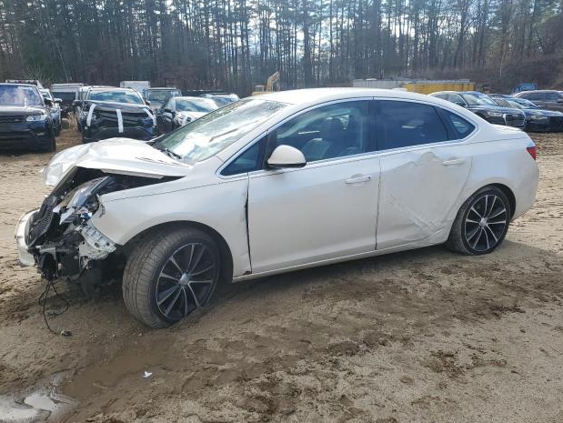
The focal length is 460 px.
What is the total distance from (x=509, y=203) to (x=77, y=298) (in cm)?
421

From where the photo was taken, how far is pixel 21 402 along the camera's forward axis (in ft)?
8.59

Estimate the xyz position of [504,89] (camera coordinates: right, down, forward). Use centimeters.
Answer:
(2318, -1268, 4732)

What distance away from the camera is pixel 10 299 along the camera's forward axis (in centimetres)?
375

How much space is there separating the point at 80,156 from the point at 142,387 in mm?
1974

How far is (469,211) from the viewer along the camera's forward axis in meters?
4.45

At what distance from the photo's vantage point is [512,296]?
3.81m

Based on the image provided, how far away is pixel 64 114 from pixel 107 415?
16922 millimetres

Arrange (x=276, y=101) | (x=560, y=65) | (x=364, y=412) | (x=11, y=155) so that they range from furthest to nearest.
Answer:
(x=560, y=65)
(x=11, y=155)
(x=276, y=101)
(x=364, y=412)

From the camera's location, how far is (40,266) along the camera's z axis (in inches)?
126

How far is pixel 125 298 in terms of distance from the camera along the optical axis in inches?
125

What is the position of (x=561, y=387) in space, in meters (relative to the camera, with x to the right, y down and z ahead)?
(1.65, 1.03, 2.67)

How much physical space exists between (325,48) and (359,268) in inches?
2589

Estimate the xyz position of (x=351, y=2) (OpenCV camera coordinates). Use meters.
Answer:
(9.81, -29.30, 63.79)

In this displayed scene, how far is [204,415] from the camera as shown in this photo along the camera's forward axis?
243 cm

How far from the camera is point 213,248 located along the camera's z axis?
337cm

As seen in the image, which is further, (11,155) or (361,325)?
(11,155)

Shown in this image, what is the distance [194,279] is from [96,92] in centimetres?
1281

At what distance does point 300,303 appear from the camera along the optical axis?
3.65m

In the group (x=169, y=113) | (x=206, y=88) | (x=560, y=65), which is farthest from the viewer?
(x=206, y=88)

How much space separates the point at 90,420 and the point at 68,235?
1.27 metres

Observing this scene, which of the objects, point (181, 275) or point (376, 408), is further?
point (181, 275)

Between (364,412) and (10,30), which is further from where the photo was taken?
(10,30)
